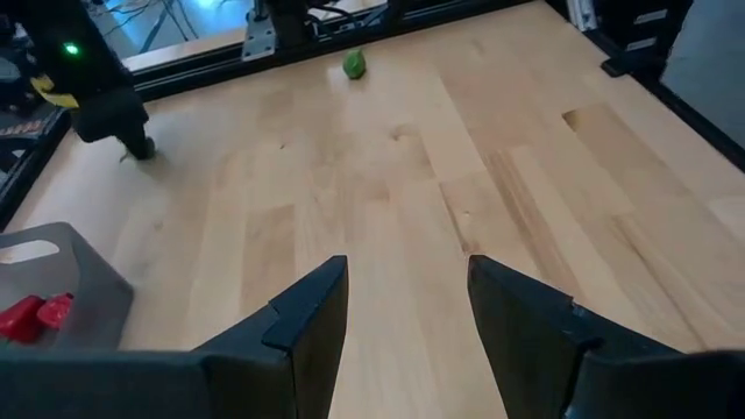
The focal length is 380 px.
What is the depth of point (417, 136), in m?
0.397
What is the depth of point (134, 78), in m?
0.584
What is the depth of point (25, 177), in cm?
47.4
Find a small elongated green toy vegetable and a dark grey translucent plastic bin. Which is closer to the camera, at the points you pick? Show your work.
Small elongated green toy vegetable: at (355, 65), depth ~ 47.8 cm
Dark grey translucent plastic bin: at (82, 279), depth ~ 27.9 cm
Depths: 27.9 < 47.8
Closer: dark grey translucent plastic bin
